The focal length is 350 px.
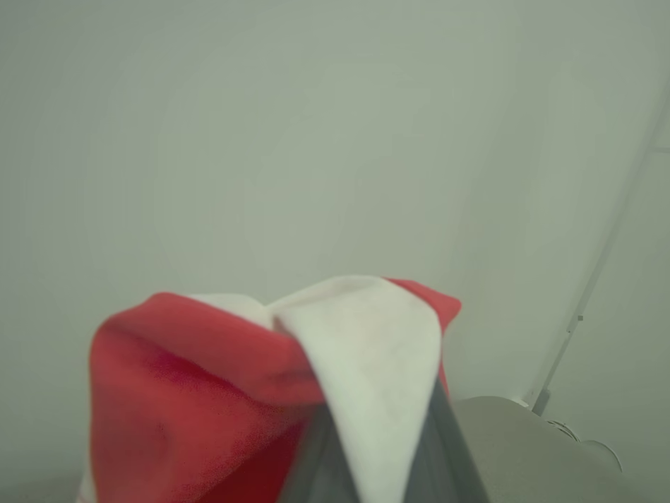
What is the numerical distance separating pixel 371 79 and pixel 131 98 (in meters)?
0.274

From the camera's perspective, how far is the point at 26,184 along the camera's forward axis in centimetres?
39.6

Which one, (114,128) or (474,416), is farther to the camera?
(474,416)

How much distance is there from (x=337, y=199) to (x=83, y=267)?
0.312 metres

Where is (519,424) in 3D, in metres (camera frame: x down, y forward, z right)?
(0.300, 0.570, 0.318)

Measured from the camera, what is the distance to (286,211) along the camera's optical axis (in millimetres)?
484

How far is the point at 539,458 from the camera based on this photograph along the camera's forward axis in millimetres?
497

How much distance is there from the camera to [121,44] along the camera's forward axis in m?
0.377

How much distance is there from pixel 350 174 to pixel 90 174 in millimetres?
299

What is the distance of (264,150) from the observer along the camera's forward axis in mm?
448

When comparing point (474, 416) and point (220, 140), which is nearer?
point (220, 140)

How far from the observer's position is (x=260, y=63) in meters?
0.413

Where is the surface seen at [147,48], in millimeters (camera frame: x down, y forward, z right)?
(-212, 384, -194)

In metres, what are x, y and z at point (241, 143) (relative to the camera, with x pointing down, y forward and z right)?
(-0.130, 0.439, -0.112)

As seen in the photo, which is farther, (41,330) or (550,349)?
(550,349)

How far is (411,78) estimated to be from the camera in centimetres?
46.5

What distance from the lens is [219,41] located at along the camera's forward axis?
396 mm

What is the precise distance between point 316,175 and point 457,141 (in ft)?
0.762

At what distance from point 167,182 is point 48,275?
165 mm

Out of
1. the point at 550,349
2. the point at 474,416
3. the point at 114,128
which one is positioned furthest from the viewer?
the point at 550,349

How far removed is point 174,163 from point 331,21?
0.814 feet

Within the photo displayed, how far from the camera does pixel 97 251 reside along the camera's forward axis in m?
0.433

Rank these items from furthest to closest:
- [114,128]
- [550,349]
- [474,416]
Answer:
[550,349] → [474,416] → [114,128]
